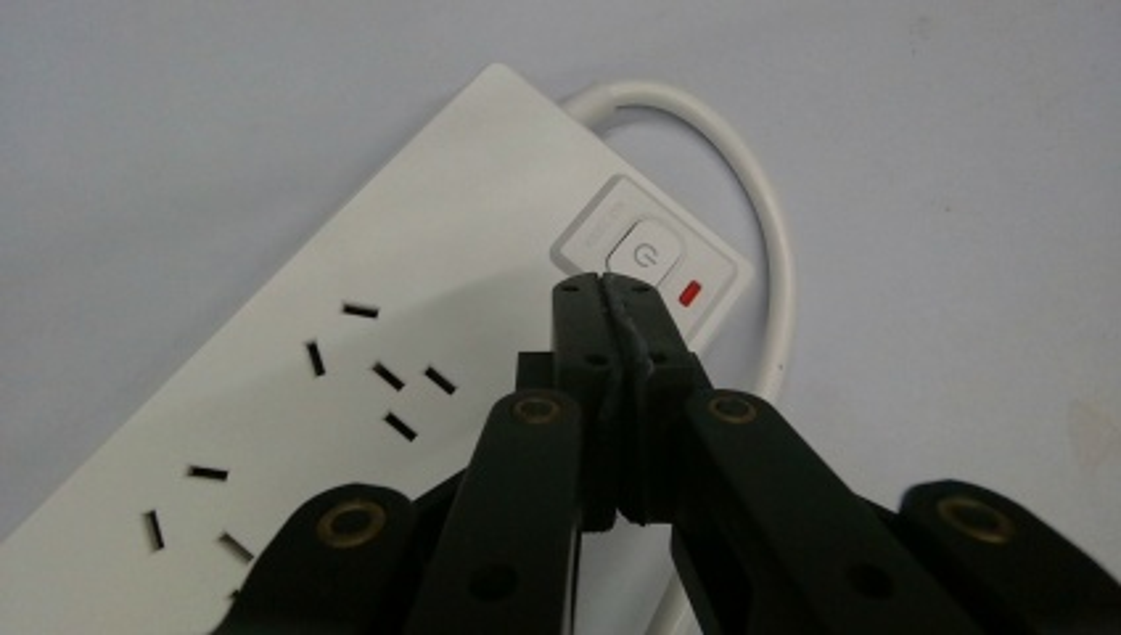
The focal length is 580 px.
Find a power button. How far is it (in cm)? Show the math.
Location: (643, 257)
Opposite edges: (624, 237), (667, 271)
Size in the image = √((667 − 624)² + (271 − 237)²) = 55 px
True size ≈ 1.3 cm
Depth = focal length × true size ÷ size in the image = 580 × 1.3 ÷ 55 = 13.7 cm
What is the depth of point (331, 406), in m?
0.12
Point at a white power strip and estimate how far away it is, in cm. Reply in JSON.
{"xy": [337, 390], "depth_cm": 12.2}
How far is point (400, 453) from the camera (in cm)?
12.1
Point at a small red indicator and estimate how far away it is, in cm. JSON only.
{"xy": [691, 292], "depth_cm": 13.5}
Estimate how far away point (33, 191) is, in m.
0.14
